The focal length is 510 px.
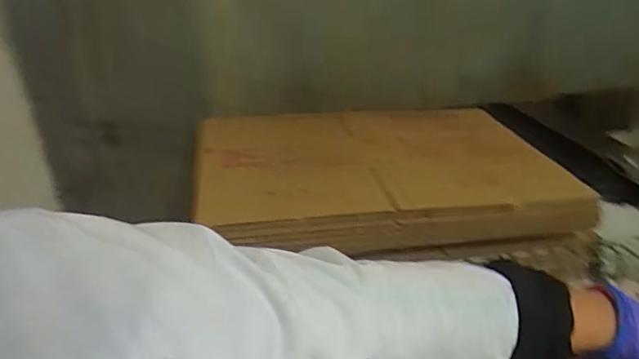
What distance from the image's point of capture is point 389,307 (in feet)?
1.05

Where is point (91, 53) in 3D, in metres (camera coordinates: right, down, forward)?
(-0.420, -0.232, 0.946)

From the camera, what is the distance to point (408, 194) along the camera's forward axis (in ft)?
2.57

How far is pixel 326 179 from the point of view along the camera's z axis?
2.345 feet

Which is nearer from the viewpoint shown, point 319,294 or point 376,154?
point 319,294

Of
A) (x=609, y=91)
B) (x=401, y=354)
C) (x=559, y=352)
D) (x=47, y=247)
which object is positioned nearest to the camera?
(x=47, y=247)

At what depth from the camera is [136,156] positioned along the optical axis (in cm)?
98.6

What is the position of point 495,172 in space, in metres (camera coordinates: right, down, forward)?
(0.261, -0.010, 0.763)

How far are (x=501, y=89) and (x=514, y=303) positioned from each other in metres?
0.83

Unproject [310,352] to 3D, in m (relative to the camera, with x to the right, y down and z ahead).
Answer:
(-0.005, 0.093, 0.277)

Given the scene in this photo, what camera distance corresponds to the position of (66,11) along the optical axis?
926mm

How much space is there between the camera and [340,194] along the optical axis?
661 millimetres

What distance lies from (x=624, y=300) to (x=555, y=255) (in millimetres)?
194

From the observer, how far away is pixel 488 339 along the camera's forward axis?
359mm

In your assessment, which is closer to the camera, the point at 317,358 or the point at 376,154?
the point at 317,358

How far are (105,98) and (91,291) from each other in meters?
0.85

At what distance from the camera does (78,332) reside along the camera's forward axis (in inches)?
7.29

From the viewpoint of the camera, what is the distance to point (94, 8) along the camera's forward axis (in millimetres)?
918

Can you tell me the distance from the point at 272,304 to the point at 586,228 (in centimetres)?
58.4

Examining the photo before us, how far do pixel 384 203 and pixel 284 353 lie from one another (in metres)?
0.40

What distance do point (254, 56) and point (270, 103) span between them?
0.12 m

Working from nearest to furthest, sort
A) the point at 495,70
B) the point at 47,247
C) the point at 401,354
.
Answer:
the point at 47,247 → the point at 401,354 → the point at 495,70

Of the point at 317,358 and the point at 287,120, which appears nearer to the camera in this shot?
the point at 317,358
